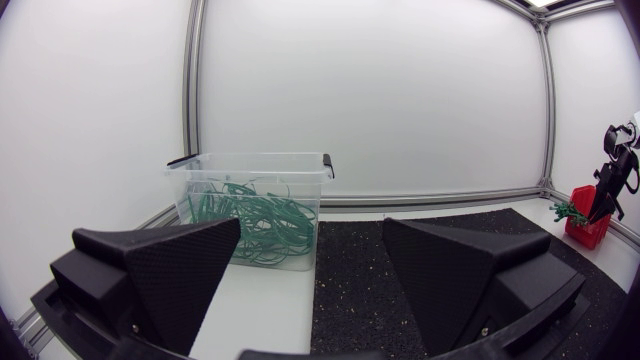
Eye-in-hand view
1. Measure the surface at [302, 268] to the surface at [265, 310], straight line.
108 millimeters
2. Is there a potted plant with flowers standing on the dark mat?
No, there is no potted plant with flowers on the dark mat.
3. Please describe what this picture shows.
The picture shows two black gripper jaws in front of a clear plastic bin of green strands and a dark speckled mat, with a red container and part of another robotic device at the right, all within a white-walled enclosure.
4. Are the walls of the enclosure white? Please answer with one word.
Yes
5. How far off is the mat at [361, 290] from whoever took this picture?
283 millimeters
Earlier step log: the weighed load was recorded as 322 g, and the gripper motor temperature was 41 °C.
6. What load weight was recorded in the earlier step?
322 g
